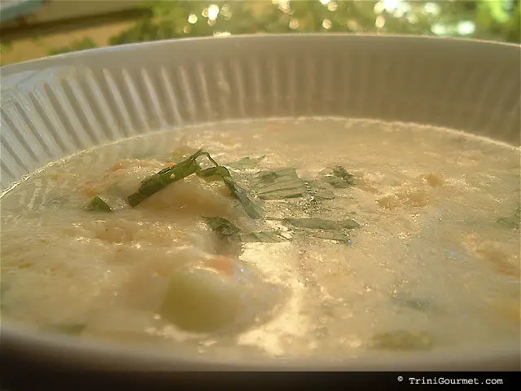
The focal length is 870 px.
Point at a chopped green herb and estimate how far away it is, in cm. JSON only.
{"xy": [166, 177], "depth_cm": 20.7}
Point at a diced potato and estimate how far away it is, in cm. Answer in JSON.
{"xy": [201, 300], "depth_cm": 17.1}
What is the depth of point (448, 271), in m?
0.191
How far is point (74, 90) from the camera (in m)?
0.272
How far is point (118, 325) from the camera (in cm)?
16.8
